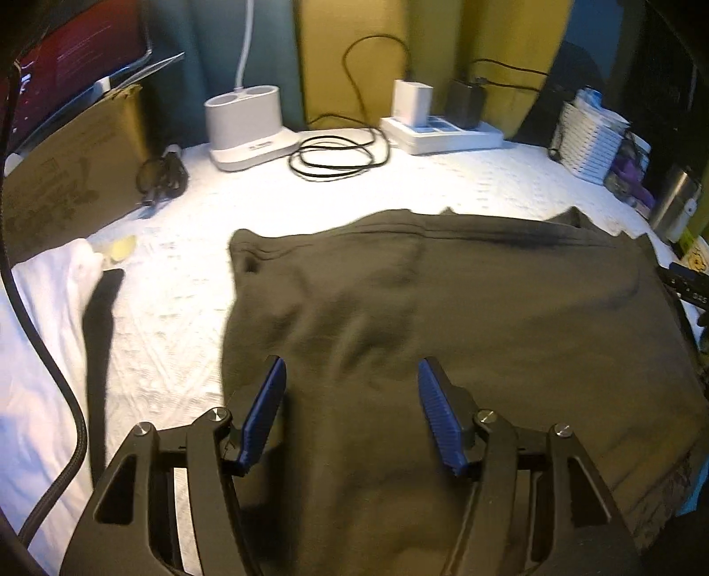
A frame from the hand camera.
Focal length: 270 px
[request] How far off is pixel [364, 460] from whoever took this picture? Measure in millimeters. Reply in plain English.
[reply] About 97 millimetres.
[request] Which sits further from the lens, pixel [211, 121] or pixel [415, 260]? Reply in plain English.
[reply] The more distant is pixel [211, 121].
[request] What's the camera's distance to pixel [438, 307]? Measure in millimeters. Reply in plain English.
[reply] 154 millimetres or so.
[request] Camera distance of pixel [309, 437]? Measure in millimeters. Reply in plain English.
[reply] Maybe 109 millimetres.
